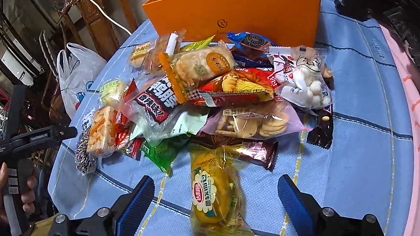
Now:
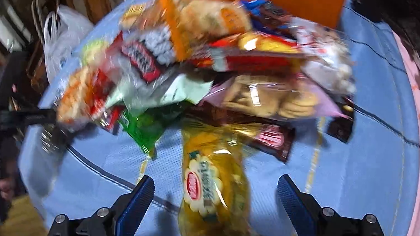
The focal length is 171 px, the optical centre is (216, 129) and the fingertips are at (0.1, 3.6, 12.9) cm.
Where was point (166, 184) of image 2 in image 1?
[181, 194]
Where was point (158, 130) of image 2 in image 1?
[172, 154]
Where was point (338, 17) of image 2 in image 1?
[316, 31]
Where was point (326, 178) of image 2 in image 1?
[310, 180]
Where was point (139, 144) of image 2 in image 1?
[158, 166]
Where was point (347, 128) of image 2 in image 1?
[327, 135]
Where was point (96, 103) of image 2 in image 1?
[120, 135]
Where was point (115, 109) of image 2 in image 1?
[136, 140]
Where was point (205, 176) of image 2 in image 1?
[205, 184]
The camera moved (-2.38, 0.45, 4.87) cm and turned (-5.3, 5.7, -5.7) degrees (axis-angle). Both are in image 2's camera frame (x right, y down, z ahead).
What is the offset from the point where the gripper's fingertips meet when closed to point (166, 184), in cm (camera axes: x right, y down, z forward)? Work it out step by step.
In image 1: (181, 194)
Lens distortion: too large to triangulate
Depth ≈ 15.6 cm
Right of the camera ≈ -5.0 cm
Down from the camera ≈ 5.3 cm
From the fingertips = (right, down, depth) - fingertips = (-5.0, 5.3, 15.6) - (0.1, 3.6, 12.9) = (-5.1, 1.7, 2.7) cm
Between the fingers? no
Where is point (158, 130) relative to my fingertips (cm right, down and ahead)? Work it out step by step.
In image 1: (172, 154)
Lens distortion: small
Corrected for the turn = (172, 154) rotated by (5.3, -5.7, 5.7) degrees = (152, 133)
Shift in x = 152 - 158 = -6 px, too small to triangulate
Depth ≈ 16.1 cm
Right of the camera ≈ -5.7 cm
Down from the camera ≈ 0.1 cm
From the fingertips = (right, down, depth) - fingertips = (-5.7, 0.1, 16.1) - (0.1, 3.6, 12.9) = (-5.8, -3.5, 3.2) cm
Between the fingers? no
